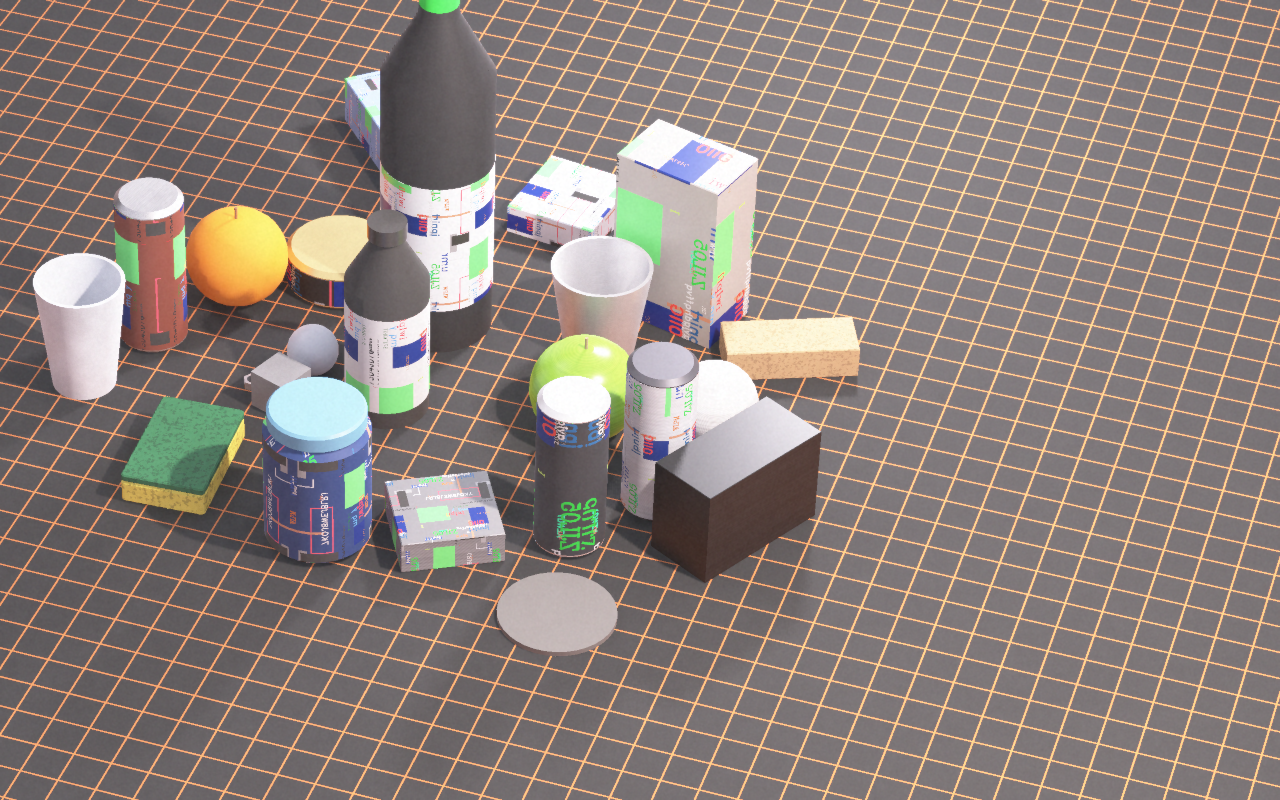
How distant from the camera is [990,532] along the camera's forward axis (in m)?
3.21

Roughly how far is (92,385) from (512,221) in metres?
0.39

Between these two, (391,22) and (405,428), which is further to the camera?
(391,22)

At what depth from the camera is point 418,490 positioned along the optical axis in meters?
3.18

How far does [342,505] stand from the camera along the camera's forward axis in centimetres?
311.6

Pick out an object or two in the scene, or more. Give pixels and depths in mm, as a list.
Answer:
- box (564, 204): 3468 mm
- coaster (557, 614): 3111 mm

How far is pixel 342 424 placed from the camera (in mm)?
3089

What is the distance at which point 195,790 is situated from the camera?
2960mm

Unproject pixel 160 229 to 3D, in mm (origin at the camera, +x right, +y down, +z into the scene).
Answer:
(-363, -129, 3264)

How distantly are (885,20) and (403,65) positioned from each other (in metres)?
0.66

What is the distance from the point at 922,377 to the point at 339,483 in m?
0.51

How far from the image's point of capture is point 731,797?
2974 millimetres

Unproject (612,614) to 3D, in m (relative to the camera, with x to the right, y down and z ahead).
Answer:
(-0.020, 0.155, 3.113)

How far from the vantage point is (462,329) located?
334.6cm

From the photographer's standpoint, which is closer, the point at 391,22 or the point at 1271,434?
the point at 1271,434

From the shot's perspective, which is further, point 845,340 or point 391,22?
point 391,22

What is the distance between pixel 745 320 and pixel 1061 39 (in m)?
0.50

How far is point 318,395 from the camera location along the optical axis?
3114mm
